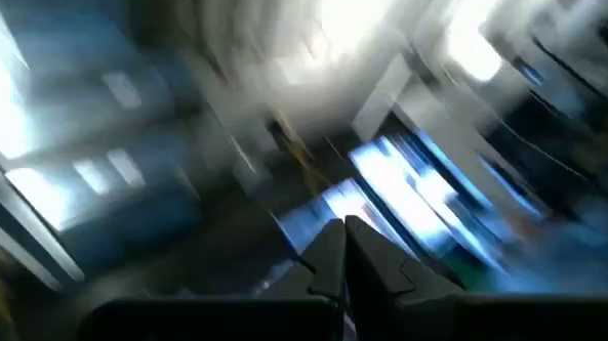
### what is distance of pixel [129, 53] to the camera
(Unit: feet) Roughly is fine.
7

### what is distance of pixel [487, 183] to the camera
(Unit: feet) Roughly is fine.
8

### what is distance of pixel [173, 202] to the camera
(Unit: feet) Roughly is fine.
8

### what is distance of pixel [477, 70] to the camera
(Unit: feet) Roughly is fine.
8

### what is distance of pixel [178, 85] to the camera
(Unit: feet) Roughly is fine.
7

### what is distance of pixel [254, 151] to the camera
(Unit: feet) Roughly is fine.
8

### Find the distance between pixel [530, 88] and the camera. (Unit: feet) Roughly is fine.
8

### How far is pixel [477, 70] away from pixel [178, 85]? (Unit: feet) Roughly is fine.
7

